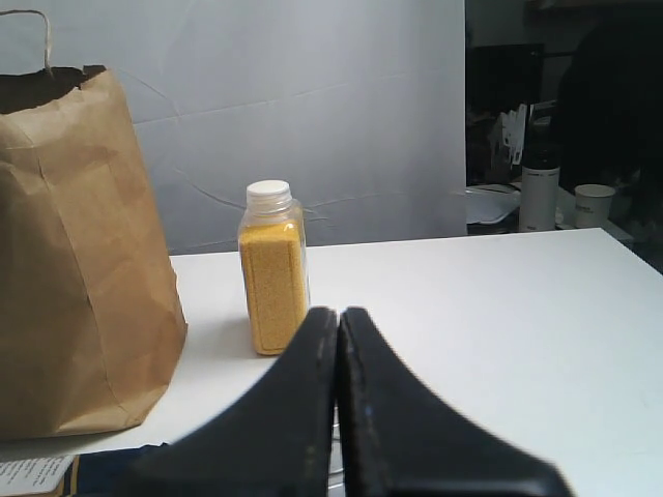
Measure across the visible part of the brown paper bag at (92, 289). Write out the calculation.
Actual span ~ 29.6 cm
Opposite edges: (92, 67), (92, 431)
Apparent span = 431 - 67 = 364 px
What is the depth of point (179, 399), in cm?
44.4
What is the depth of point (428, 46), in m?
0.847
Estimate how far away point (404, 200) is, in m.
0.956
